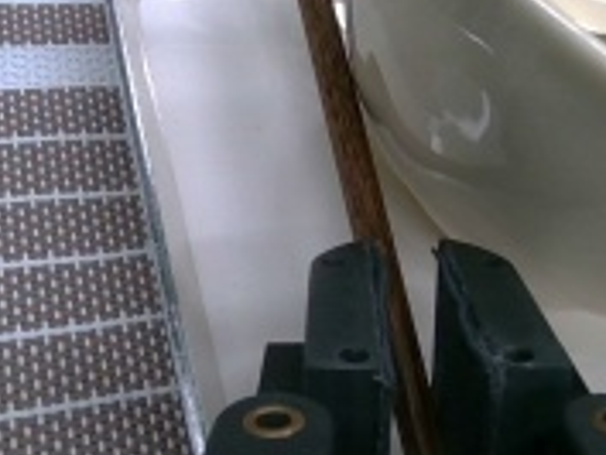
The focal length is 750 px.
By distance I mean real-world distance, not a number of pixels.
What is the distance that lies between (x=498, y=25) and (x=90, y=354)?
7.7 cm

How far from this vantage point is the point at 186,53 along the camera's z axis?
154 millimetres

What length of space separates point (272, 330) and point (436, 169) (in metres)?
0.039

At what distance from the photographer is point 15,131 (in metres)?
0.136

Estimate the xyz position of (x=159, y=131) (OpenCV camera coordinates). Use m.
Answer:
(-0.026, -0.017, 0.137)

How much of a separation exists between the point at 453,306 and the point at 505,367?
0.052ft

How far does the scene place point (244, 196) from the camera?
0.137 metres

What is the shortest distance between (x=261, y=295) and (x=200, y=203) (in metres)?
0.021

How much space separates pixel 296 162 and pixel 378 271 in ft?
0.175

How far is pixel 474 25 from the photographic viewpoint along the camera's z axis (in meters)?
0.085

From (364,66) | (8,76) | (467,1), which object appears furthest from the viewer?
(8,76)

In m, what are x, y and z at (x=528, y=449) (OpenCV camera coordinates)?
(0.022, 0.022, 0.070)

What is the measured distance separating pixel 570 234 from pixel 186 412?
0.202ft

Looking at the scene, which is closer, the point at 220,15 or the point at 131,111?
the point at 131,111

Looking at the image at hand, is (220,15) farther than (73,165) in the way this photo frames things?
Yes

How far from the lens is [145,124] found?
0.126m

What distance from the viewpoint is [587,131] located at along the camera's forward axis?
0.269 ft

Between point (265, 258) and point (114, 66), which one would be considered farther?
point (114, 66)

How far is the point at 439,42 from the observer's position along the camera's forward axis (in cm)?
9.3

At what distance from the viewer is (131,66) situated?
0.436 feet

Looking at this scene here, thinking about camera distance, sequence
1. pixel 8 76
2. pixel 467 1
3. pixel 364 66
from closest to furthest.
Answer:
pixel 467 1 < pixel 364 66 < pixel 8 76

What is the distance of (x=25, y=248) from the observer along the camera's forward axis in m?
0.124

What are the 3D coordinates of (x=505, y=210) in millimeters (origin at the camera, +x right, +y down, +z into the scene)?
(29, -2, 104)
